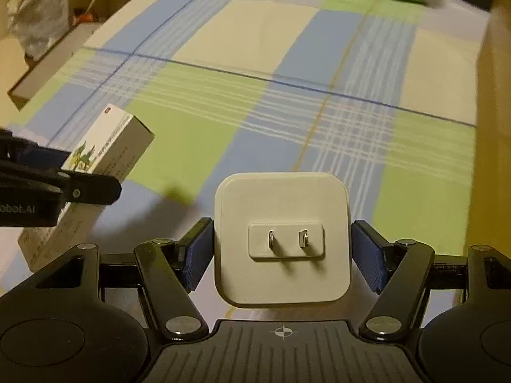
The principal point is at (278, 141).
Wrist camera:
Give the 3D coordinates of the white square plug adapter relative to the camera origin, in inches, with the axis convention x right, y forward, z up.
(0.0, 5.2, -1.3)
